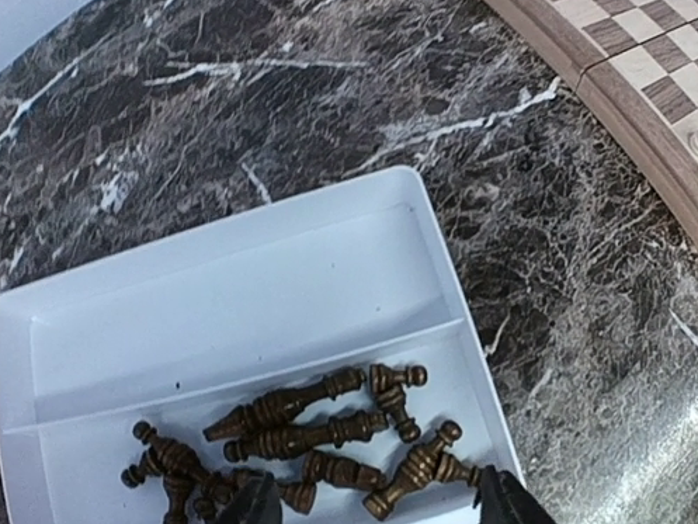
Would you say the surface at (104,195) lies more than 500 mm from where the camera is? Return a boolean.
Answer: False
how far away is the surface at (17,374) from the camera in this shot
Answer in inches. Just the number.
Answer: 9.7
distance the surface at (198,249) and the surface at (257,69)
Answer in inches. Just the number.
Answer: 5.6
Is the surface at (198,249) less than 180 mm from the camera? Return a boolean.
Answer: False
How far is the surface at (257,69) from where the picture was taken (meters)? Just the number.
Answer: 0.315
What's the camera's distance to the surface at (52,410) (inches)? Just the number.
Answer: 9.8
